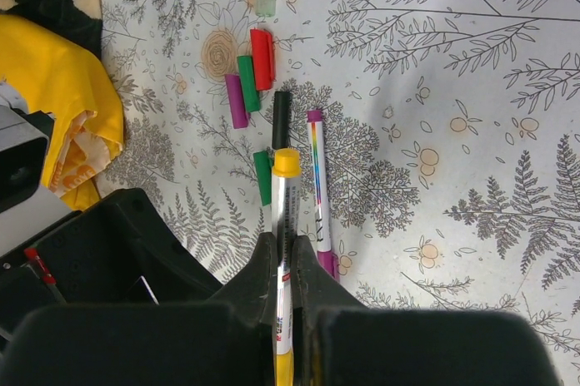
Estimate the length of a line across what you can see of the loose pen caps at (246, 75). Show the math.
Physical size ≈ 4.0 cm
Endpoints: (243, 55), (253, 111)
Apparent size = √((253 − 243)² + (111 − 55)²) = 57 px
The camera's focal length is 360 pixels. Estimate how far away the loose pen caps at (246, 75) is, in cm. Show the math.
Depth = focal length × physical size / apparent size = 360 × 4.0 / 57 = 25.3 cm
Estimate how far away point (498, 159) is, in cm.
19.5
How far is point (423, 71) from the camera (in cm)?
20.5
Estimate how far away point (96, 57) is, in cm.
35.5
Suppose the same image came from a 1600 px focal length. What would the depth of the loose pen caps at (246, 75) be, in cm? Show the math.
Depth = focal length × physical size / apparent size = 1600 × 4.0 / 57 = 112.3 cm
